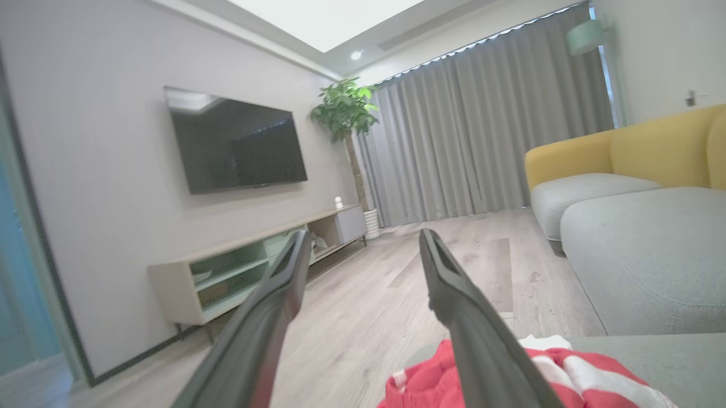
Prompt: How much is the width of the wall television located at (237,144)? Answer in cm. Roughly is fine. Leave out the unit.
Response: 74

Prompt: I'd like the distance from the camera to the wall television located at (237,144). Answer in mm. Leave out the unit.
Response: 2186

